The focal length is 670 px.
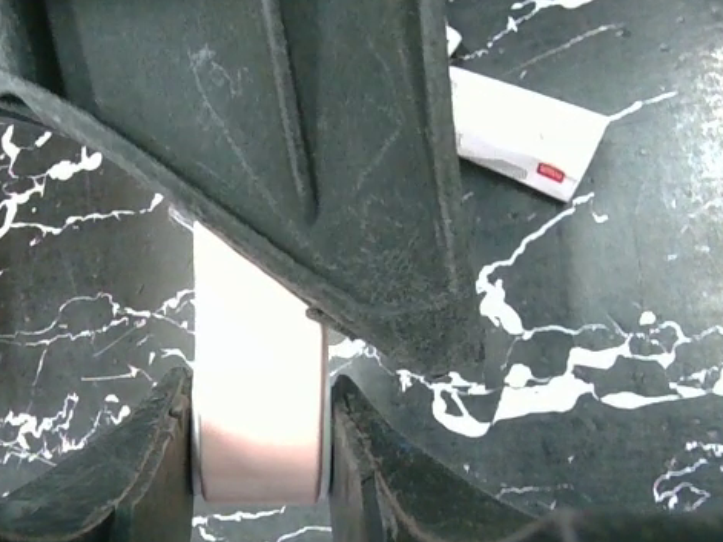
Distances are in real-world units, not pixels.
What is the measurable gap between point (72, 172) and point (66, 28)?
202mm

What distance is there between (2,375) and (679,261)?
276mm

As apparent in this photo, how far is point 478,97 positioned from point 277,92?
122mm

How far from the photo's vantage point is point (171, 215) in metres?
0.267

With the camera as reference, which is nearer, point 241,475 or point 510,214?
point 241,475

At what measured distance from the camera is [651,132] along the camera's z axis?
226mm

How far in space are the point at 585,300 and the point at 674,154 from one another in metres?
0.053

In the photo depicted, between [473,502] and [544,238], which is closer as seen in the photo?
[473,502]

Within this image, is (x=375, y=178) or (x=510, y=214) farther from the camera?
(x=510, y=214)

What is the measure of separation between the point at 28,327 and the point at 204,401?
21.1 centimetres

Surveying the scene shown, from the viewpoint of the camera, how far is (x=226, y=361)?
11.2 centimetres

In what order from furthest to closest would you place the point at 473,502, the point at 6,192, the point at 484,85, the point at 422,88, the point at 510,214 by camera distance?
the point at 6,192, the point at 510,214, the point at 484,85, the point at 422,88, the point at 473,502

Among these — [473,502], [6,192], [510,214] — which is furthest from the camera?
[6,192]

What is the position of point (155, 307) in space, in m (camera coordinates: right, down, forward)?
(-0.085, 0.015, 0.267)

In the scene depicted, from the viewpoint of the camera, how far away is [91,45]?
3.88 inches

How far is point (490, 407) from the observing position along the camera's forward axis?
23.2 cm

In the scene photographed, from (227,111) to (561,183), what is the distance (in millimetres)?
139

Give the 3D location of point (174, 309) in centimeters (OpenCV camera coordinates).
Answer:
(-7.7, 1.6, 26.5)

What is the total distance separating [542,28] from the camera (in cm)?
23.7

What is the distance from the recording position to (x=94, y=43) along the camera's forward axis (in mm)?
99

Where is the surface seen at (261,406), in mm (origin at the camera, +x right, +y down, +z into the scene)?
(-17, 23, 113)

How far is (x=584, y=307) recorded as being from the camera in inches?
8.93

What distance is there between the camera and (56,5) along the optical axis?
0.317ft
